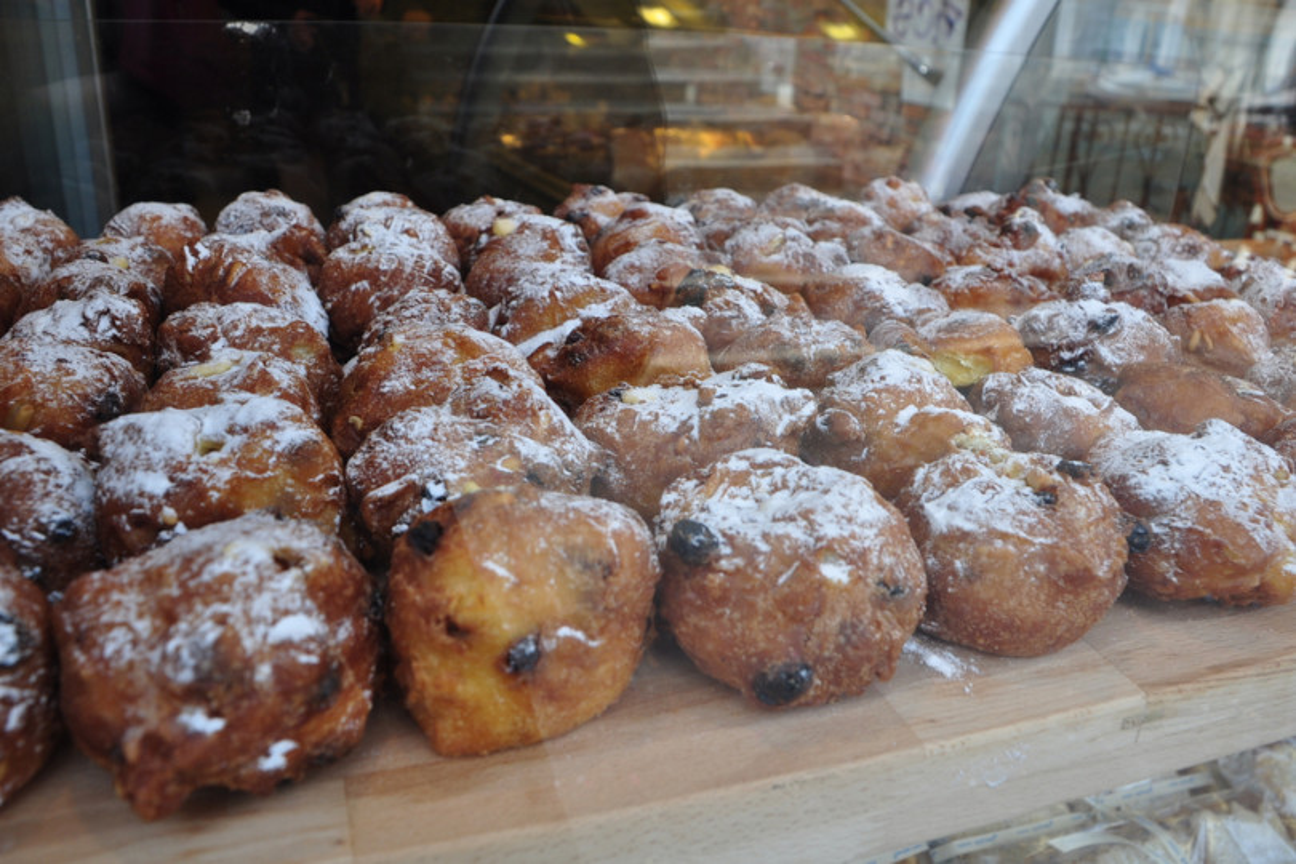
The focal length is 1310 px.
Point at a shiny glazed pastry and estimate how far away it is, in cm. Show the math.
Location: (218, 661)
Edge pixels: (64, 716), (372, 600)
Apparent size = sqrt((372 - 64)^2 + (716 - 600)^2) = 329 px
Real size ≈ 8.0 cm
Distance from the camera = focal length * real size / apparent size = 1310 * 8.0 / 329 = 31.9 cm
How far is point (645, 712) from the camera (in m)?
0.370
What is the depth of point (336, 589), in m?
0.339
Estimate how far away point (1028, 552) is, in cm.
39.1
